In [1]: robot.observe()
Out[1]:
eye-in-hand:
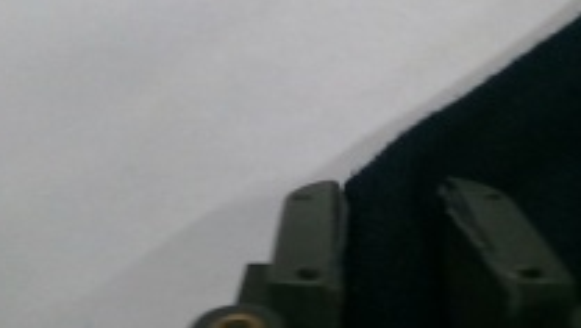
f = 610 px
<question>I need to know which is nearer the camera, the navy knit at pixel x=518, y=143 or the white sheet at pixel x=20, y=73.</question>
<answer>navy knit</answer>
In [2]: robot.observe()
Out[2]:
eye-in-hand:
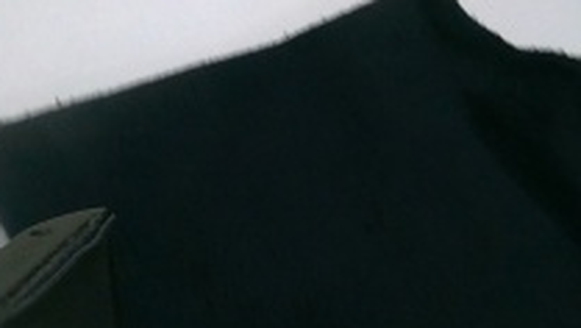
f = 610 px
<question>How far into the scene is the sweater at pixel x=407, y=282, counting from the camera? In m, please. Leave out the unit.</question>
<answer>0.211</answer>
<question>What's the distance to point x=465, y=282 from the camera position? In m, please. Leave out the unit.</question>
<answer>0.214</answer>
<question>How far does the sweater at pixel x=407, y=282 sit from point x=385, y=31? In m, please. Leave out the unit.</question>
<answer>0.144</answer>
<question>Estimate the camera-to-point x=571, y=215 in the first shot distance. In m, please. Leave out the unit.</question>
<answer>0.106</answer>
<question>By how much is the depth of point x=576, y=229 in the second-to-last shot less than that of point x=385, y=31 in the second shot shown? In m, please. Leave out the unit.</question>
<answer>0.201</answer>
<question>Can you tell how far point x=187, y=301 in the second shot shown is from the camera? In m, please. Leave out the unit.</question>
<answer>0.190</answer>
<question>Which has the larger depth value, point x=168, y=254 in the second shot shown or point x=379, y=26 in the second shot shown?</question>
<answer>point x=379, y=26 in the second shot shown</answer>
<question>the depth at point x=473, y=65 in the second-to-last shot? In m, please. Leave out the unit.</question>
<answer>0.136</answer>
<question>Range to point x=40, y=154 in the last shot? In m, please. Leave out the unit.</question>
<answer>0.216</answer>
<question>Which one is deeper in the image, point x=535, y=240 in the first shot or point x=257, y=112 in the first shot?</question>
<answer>point x=257, y=112 in the first shot</answer>
